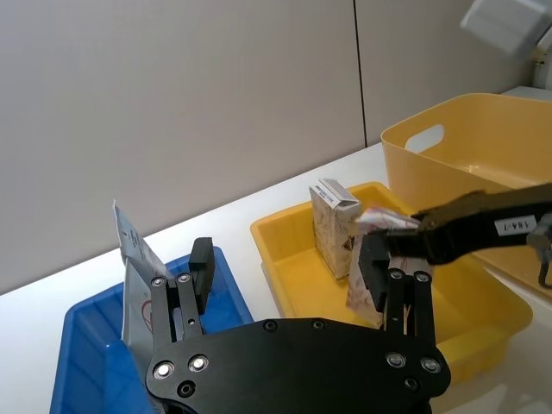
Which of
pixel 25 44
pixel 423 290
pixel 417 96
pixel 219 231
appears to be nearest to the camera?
pixel 423 290

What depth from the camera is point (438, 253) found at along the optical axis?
0.207 metres

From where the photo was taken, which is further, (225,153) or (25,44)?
(225,153)

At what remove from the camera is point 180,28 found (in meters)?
0.458

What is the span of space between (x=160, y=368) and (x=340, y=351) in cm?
5.8

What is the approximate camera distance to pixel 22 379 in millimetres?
380

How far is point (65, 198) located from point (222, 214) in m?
0.234

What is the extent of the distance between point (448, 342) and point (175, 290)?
208mm

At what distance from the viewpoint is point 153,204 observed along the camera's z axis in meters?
0.556

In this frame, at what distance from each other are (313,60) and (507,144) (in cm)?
32.1

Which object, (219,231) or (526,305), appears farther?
(219,231)

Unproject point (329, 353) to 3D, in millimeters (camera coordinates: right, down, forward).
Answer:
(18, 47, 110)

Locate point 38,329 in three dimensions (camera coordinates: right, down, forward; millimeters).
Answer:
(-306, 158, 434)

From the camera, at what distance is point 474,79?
2.492 ft

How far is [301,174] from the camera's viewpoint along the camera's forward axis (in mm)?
662

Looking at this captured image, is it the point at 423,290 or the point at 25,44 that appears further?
the point at 25,44

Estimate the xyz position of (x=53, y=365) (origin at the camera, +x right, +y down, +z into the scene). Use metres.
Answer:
(-0.256, 0.182, 0.389)

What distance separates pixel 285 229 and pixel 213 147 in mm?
212

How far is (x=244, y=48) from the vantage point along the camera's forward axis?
0.508 meters

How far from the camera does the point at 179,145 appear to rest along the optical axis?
53.1cm

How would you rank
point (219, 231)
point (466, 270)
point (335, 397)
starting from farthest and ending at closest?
1. point (219, 231)
2. point (466, 270)
3. point (335, 397)

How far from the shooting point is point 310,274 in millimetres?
424

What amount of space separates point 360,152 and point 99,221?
0.500 meters
